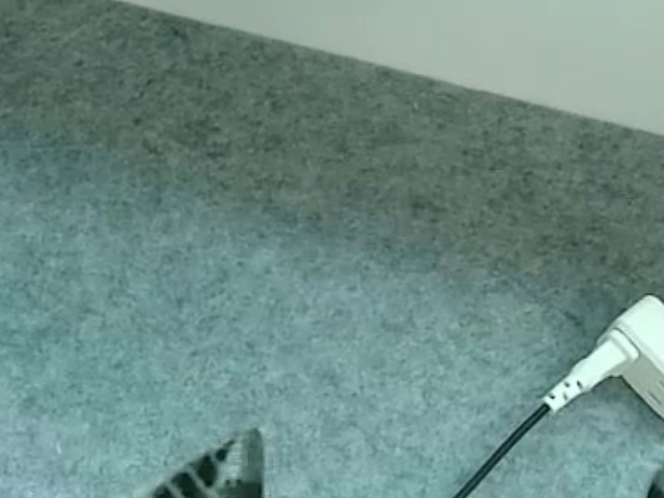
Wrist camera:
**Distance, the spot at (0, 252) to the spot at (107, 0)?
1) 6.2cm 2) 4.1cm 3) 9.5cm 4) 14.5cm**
4

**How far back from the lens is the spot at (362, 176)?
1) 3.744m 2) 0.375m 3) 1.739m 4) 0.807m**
2

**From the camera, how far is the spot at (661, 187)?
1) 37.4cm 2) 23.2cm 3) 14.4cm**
1

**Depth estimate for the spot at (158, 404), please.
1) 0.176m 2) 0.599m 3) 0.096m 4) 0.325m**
4

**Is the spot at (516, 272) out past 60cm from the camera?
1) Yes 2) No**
2

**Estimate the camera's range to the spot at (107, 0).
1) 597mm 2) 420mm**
2

